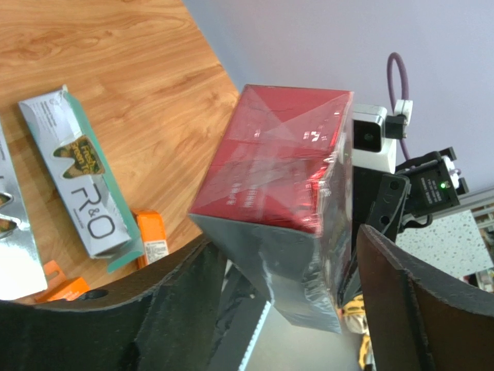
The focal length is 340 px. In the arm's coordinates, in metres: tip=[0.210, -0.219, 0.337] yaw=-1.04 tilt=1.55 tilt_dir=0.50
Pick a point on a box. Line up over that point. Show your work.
Box: at (271, 210)
Spot straight below the gripper: (11, 337)
Gap right in the picture ≈ -0.046 m (measured parallel to the ground, though from here the point appears right of the landing spot)
Gap up in the picture ≈ -0.024 m (measured parallel to the ground, though from here the point appears above the landing spot)
Picture right, in the arm's axes = (cos(yaw), sin(yaw)) = (cos(-1.04), sin(-1.04)) = (0.506, -0.862)
Picture up, in the arm's axes = (-sin(yaw), cos(yaw)) = (0.862, 0.506)
Move = gap right × picture right + gap up × picture up = -0.046 × (0.506, -0.862) + (-0.024) × (0.862, 0.506) = (-0.044, 0.028) m
Target = tip + move = (0.210, -0.219) + (-0.044, 0.028) = (0.166, -0.191) m
Distance to move = √((-0.044)² + 0.028²) = 0.052 m
Lined up already (within 0.02 m)? 0.052 ≥ 0.02, so no
